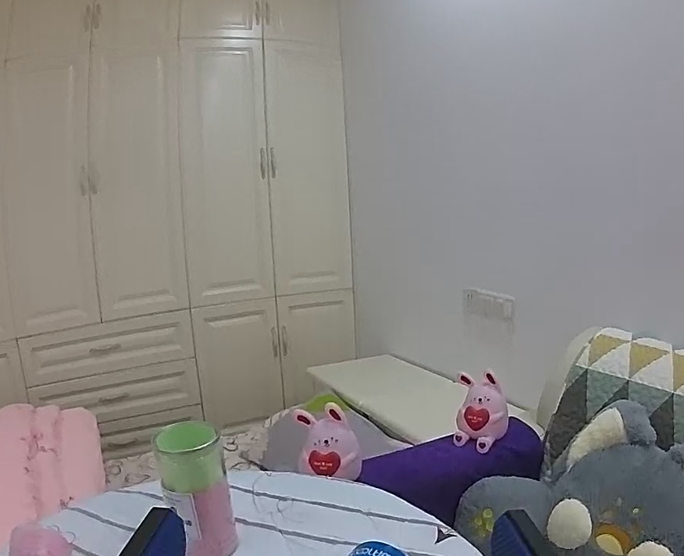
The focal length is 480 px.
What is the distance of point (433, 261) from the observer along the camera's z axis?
1766mm

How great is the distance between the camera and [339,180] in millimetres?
2303

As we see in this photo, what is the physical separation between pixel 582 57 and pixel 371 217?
4.062ft

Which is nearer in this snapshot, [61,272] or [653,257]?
[653,257]

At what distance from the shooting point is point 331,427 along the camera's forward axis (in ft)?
2.619

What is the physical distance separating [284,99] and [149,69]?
63.7 centimetres

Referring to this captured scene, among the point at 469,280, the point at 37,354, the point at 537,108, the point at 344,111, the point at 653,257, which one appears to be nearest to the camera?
the point at 653,257

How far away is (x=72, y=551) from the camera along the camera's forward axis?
1.297 feet

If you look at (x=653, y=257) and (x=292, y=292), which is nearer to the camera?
(x=653, y=257)

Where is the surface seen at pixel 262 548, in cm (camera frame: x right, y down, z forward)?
(-8.1, 26.7, 42.2)

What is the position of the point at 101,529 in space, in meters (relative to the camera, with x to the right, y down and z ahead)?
(-0.279, 0.272, 0.444)

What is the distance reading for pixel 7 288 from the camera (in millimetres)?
1670

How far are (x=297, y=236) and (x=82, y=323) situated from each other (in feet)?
3.390

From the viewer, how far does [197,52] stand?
6.470 feet

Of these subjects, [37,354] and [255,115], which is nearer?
[37,354]

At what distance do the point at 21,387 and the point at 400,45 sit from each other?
2.109m

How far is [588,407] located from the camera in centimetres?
88.5

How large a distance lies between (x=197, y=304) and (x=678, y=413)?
183.7cm

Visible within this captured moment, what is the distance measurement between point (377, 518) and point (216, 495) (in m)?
0.179

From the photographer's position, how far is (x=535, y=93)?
124.9 centimetres

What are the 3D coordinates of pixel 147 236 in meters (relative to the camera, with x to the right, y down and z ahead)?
(-0.817, -0.206, 1.934)

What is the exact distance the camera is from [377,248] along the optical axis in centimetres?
213.0

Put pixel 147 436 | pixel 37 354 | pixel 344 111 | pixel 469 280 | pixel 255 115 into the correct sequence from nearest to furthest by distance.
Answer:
pixel 469 280, pixel 37 354, pixel 147 436, pixel 255 115, pixel 344 111
